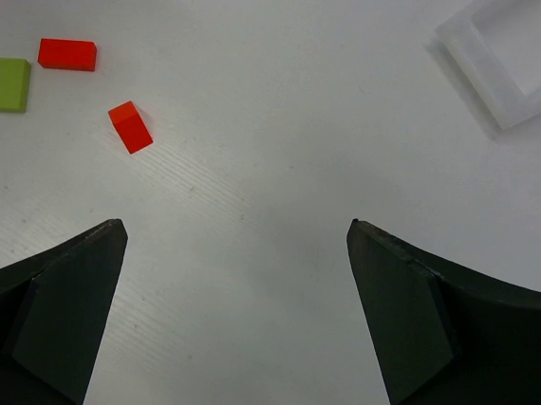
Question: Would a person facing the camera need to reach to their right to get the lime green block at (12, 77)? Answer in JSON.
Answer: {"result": "yes"}

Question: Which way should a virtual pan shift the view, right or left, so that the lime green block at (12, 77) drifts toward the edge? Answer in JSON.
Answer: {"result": "right"}

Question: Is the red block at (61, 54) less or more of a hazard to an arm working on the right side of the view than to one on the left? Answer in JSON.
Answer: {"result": "less"}

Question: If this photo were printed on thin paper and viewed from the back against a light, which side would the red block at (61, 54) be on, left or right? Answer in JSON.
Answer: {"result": "right"}

